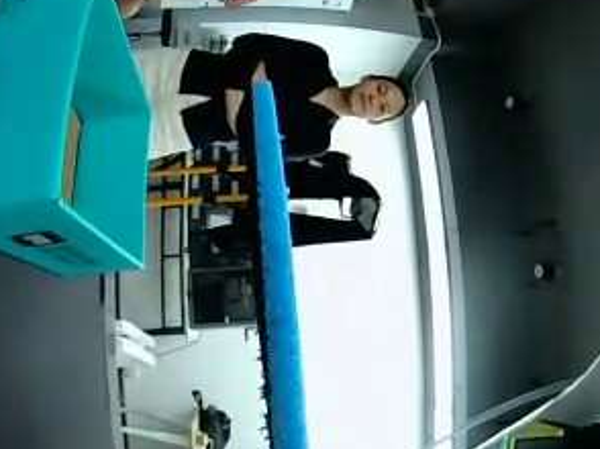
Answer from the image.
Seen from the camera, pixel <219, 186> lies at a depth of 279 cm.
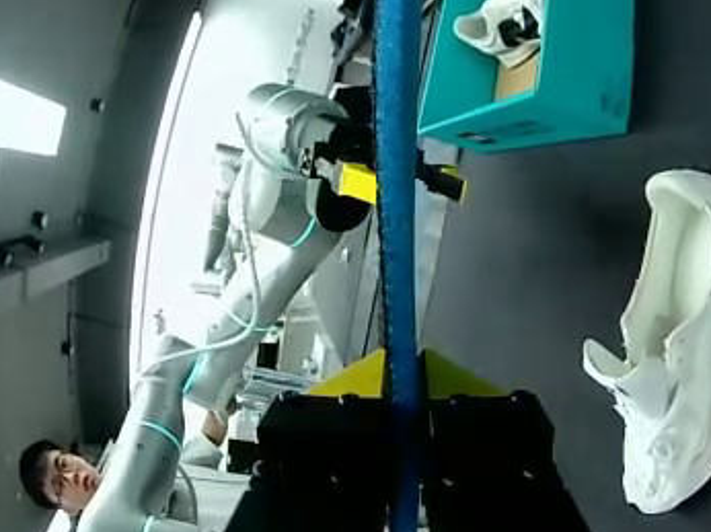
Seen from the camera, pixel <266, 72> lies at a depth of 437 cm.
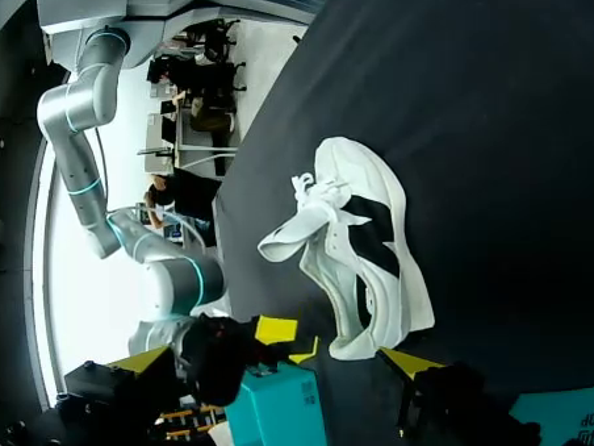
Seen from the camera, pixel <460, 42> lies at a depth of 22 cm.
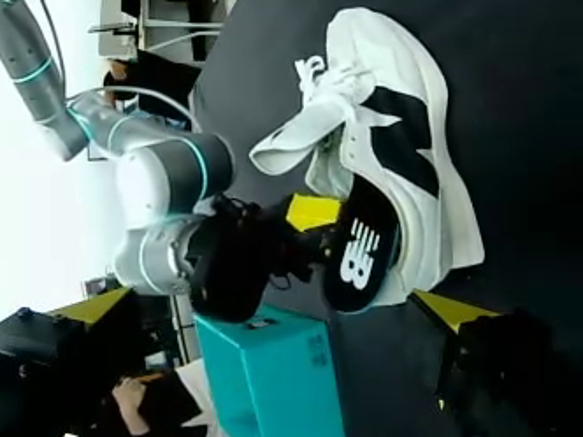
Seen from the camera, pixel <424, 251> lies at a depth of 27 cm.
